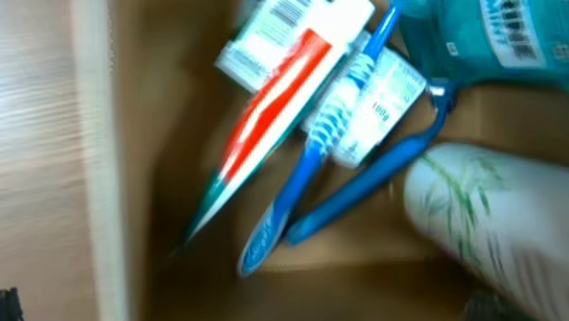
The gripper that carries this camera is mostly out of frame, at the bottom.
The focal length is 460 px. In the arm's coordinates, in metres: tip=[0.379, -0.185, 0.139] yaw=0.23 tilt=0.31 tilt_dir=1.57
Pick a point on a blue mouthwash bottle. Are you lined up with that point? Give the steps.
Blue mouthwash bottle: at (558, 7)
Going straight down, the gripper lands at: (223, 190)
Offset right in the image ~ 0.092 m
Offset up in the image ~ 0.070 m
Image right, in the arm's axes = (cos(yaw), sin(yaw)) = (cos(0.23), sin(0.23)) = (0.974, 0.228)
Image up, in the arm's axes = (-sin(yaw), cos(yaw)) = (-0.228, 0.974)
Move = offset right * image right + offset up * image up = 0.092 * (0.974, 0.228) + 0.070 * (-0.228, 0.974) = (0.074, 0.089) m
New position = tip + move = (0.379, -0.185) + (0.074, 0.089) = (0.453, -0.096) m
Distance to move = sqrt(0.074**2 + 0.089**2) = 0.116 m
Lined up (within 0.02 m)? 0.116 >= 0.02, so no
